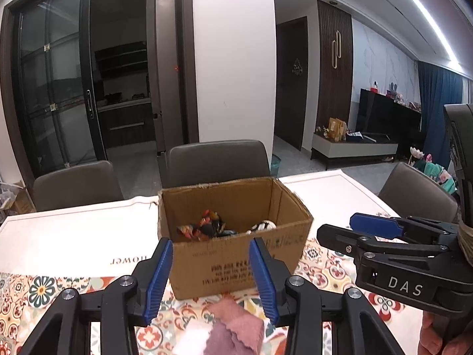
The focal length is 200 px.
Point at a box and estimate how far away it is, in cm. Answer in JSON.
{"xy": [212, 266], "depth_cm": 28.5}
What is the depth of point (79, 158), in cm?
137.9
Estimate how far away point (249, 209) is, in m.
0.427
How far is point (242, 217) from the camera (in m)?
0.433
